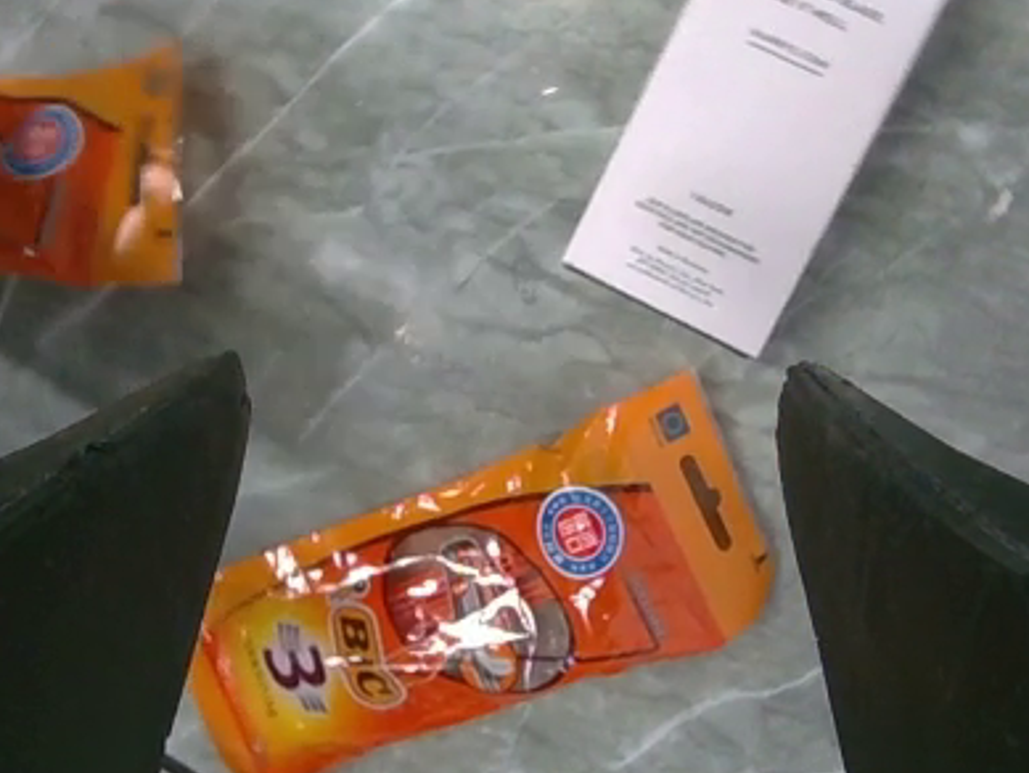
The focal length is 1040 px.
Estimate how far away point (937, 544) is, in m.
0.086
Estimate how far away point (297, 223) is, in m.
0.319
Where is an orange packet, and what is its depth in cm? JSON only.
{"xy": [601, 551], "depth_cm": 28.5}
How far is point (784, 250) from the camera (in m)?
0.260
